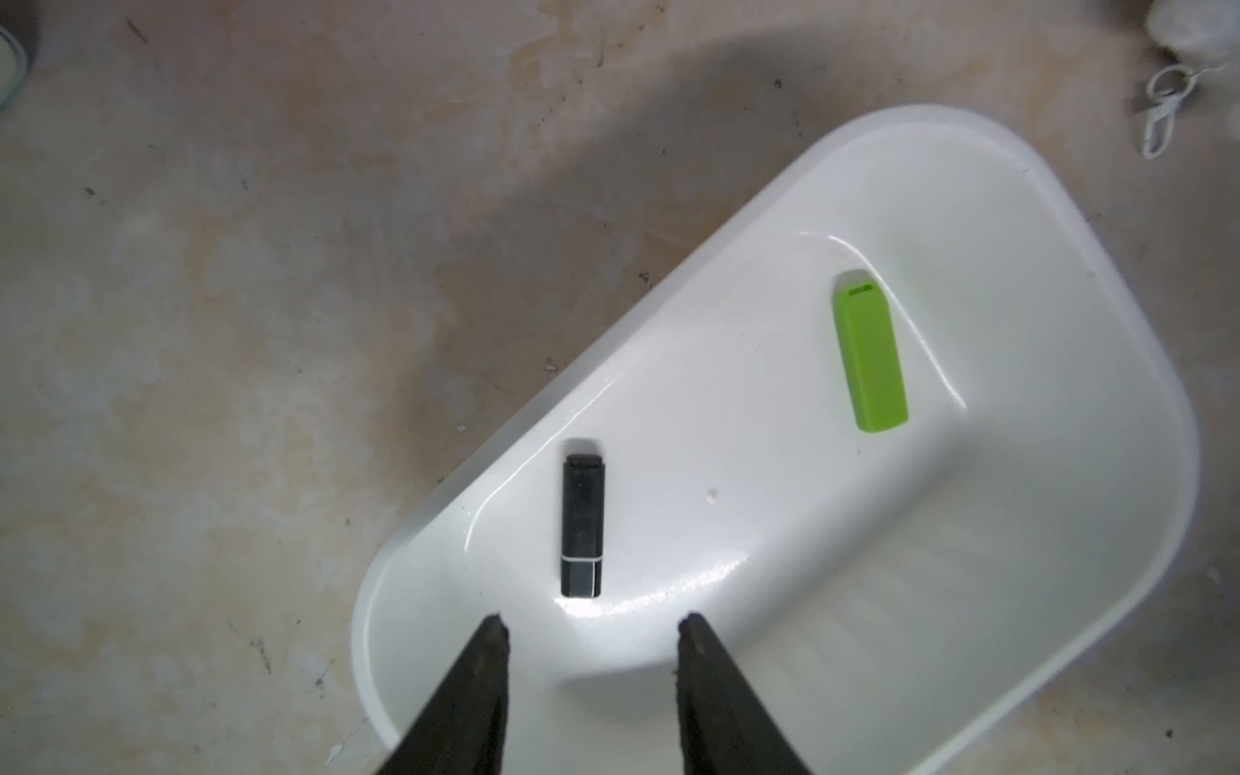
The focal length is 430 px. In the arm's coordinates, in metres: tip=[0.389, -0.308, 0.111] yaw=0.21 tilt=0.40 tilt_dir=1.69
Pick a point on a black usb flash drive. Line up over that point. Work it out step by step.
Black usb flash drive: pixel (582, 527)
Spot straight below the gripper: (601, 503)
Offset right in the picture ≈ -0.007 m
Offset up in the picture ≈ -0.010 m
Picture right, in the arm's axes = (cos(yaw), sin(yaw)) = (cos(0.21), sin(0.21)) = (0.978, 0.208)
Picture up, in the arm's axes = (-sin(yaw), cos(yaw)) = (-0.208, 0.978)
Move = offset right × picture right + offset up × picture up = -0.007 × (0.978, 0.208) + (-0.010) × (-0.208, 0.978) = (-0.005, -0.011) m
New position = tip + move = (0.389, -0.308) + (-0.005, -0.011) = (0.384, -0.319) m
Distance to move = √((-0.005)² + (-0.011)²) = 0.012 m
Lined up before the move (within 0.02 m)? 0.012 < 0.02, so yes
